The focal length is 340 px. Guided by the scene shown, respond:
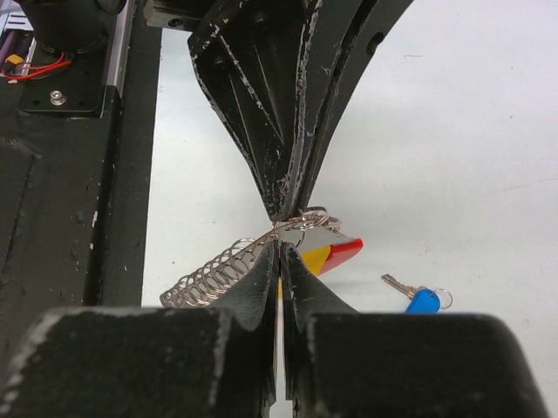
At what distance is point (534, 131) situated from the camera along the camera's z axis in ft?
1.337

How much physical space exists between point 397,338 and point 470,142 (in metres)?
0.418

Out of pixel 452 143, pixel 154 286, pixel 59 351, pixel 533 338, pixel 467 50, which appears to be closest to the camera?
pixel 59 351

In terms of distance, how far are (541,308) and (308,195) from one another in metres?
0.291

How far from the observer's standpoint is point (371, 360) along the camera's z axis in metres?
0.031

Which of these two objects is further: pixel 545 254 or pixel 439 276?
pixel 545 254

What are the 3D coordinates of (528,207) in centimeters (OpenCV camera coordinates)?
(26.0, -0.4, 35.7)

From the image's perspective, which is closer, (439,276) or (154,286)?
(154,286)

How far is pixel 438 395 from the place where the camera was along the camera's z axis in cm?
2.9

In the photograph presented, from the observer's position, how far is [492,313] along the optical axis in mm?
301

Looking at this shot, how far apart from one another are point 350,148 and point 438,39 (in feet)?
0.791

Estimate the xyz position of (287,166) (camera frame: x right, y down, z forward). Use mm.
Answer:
(2, -19, 142)

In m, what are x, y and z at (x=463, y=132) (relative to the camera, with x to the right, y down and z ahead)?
(0.209, -0.091, 0.391)

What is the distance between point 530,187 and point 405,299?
20.7cm

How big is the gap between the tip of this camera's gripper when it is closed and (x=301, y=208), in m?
0.021

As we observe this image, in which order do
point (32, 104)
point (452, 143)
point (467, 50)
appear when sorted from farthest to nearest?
point (467, 50) > point (452, 143) > point (32, 104)

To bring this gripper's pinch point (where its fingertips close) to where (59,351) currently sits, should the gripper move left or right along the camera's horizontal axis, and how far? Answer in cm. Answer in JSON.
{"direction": "left", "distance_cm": 2.0}

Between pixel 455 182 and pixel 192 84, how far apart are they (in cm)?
30.2

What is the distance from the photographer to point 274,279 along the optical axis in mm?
101

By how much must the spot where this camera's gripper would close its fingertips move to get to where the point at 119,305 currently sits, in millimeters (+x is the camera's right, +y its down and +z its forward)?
(-131, 59, 122)

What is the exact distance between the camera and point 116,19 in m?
0.390

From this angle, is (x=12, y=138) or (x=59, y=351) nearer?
(x=59, y=351)

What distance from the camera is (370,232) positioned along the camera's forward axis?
32.0cm

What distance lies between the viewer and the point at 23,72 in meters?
0.339

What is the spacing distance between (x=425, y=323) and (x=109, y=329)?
0.031m

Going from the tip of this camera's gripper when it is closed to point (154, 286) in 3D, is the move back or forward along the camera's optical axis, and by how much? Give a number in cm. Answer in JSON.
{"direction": "forward", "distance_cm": 12.5}

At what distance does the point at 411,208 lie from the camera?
338mm
